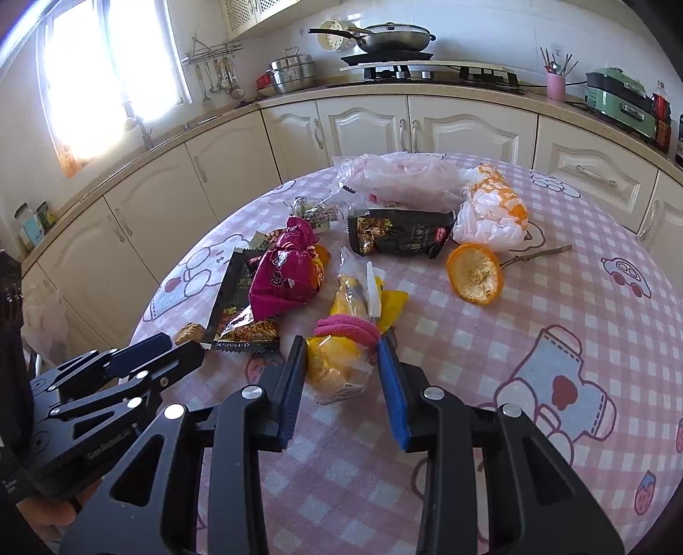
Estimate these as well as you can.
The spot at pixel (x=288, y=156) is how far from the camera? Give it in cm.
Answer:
123.5 centimetres
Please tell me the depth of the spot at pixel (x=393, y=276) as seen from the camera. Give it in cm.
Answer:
18.8 centimetres
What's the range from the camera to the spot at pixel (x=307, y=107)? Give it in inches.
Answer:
36.9 inches
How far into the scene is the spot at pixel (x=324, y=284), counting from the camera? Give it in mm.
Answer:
194 millimetres
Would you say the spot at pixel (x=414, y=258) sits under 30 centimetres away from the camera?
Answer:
yes
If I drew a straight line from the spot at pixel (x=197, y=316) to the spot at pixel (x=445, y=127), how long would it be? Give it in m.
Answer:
0.803 metres
